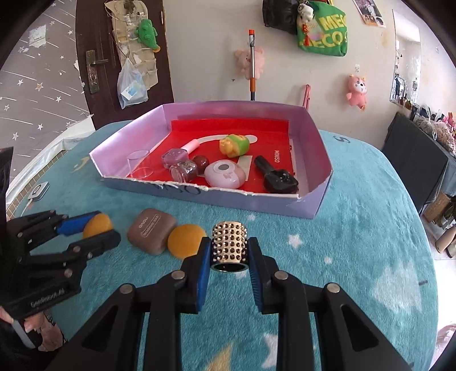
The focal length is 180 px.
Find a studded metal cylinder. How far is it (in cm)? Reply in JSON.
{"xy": [228, 256], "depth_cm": 10.3}
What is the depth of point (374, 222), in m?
0.16
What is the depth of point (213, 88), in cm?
113.0
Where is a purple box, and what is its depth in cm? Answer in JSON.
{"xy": [146, 131], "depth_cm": 31.3}
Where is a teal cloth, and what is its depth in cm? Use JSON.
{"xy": [364, 241], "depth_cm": 14.8}
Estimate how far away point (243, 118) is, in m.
0.32
